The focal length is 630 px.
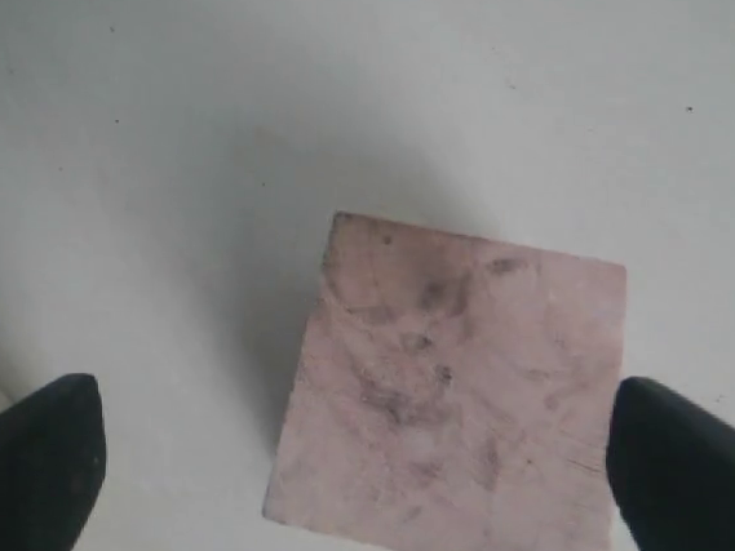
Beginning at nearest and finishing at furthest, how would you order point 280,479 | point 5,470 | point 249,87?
point 5,470
point 280,479
point 249,87

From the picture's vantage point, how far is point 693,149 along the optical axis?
0.844 ft

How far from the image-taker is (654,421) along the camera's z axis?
10.7 centimetres

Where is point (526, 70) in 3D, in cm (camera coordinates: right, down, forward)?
(6.7, -8.6, 26.6)

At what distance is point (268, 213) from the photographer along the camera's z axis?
25.1 cm

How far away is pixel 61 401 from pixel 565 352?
0.345 feet

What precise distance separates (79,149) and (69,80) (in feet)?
0.110

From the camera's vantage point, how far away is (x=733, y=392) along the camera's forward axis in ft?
0.760

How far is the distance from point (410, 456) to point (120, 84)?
0.681 ft

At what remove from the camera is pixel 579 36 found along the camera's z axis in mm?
270

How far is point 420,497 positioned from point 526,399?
0.032 meters

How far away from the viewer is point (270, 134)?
26.0cm

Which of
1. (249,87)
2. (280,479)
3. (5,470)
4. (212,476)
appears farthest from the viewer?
(249,87)

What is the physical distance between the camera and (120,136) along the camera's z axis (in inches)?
10.27

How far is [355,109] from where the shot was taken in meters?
0.262

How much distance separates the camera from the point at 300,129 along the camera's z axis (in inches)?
10.23

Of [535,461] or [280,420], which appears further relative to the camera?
[280,420]

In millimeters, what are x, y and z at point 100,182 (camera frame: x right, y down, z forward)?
(-108, -38, 255)

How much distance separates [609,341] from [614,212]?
0.378ft

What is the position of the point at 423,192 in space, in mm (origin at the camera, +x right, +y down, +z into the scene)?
(22, -33, 252)

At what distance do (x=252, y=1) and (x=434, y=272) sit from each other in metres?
0.184

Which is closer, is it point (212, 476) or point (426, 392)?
point (426, 392)

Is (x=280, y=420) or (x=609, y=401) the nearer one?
(x=609, y=401)
